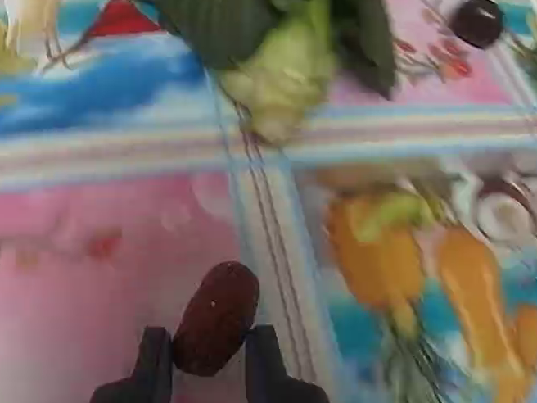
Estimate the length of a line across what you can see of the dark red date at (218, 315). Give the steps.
True span ≈ 2.9 cm
Opposite edges: (190, 373), (244, 265)
Span in the image = √((244 - 190)² + (373 - 265)²) = 121 px
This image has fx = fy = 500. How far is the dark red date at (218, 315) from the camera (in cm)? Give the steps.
Distance from the camera = focal length · true span / span in the image = 500 · 2.9 / 121 = 12.0 cm
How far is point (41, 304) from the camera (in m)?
0.14
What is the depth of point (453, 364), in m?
0.14
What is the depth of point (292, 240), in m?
0.16
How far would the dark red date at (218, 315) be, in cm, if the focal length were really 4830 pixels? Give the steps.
Distance from the camera = focal length · true span / span in the image = 4830 · 2.9 / 121 = 115.8 cm
